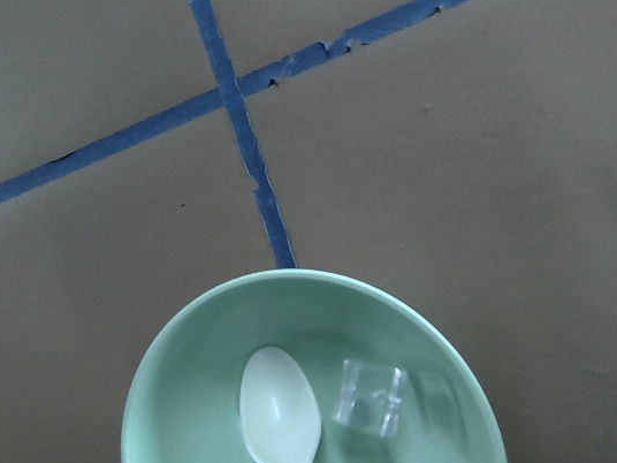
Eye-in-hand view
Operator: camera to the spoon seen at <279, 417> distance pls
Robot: Approximately 22.6 cm.
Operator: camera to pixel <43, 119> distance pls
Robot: Approximately 27.2 cm.
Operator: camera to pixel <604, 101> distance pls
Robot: Approximately 21.2 cm.
